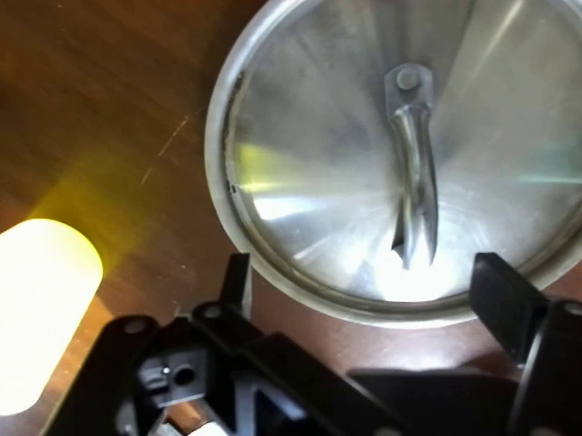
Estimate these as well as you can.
- line length the round silver lid at (x=464, y=157) to the spot at (x=24, y=347): 221 mm
- the round silver lid at (x=464, y=157) depth (from camera): 206 mm
- camera proximity the spot at (x=367, y=103) vs the spot at (x=43, y=196): the spot at (x=367, y=103)
- camera range to the spot at (x=197, y=102): 210 mm
- the spot at (x=24, y=347) camera range: 203 mm
